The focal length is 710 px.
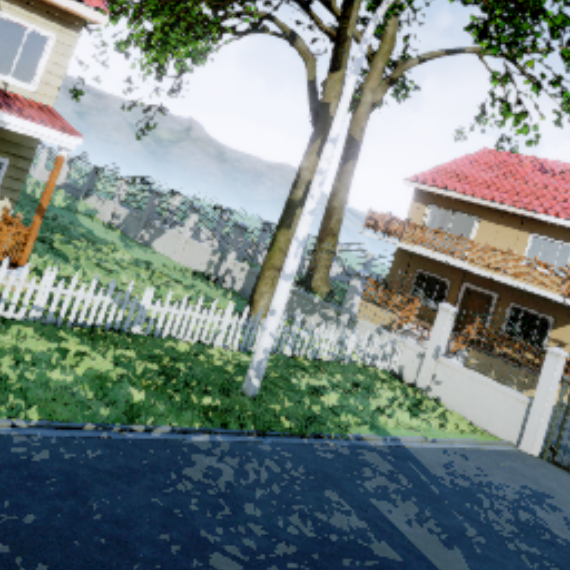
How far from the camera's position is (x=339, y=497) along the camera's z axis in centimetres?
1120

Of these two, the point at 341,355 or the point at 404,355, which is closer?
the point at 341,355

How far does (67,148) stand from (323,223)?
22097 mm

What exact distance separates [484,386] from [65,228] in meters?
16.0

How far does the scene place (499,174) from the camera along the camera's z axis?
33508mm

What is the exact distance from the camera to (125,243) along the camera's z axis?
29.5 metres

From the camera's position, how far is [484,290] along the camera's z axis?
3114 centimetres

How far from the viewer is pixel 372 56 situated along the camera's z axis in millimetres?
34517

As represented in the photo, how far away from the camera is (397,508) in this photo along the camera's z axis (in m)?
11.6

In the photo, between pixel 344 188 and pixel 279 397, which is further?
pixel 344 188

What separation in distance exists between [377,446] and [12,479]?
7733mm

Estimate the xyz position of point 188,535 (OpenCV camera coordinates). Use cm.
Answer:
(-104, 258, 858)

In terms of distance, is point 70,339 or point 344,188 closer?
point 70,339

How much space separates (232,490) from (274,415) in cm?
350

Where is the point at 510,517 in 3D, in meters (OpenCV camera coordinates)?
(3.79, 3.68, 13.00)

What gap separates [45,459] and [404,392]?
1203 centimetres

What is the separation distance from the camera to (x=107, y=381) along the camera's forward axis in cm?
1233

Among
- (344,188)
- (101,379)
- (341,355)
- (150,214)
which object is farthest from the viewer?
(344,188)

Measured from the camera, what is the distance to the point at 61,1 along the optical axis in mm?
14770

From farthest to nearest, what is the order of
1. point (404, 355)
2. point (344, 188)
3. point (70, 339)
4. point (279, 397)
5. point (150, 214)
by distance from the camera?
point (344, 188) > point (150, 214) > point (404, 355) > point (279, 397) > point (70, 339)

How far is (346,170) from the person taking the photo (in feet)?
115

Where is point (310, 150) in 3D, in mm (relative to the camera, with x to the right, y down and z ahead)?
(760, -4011, 20362)

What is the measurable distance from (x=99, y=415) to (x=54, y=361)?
1.75 metres
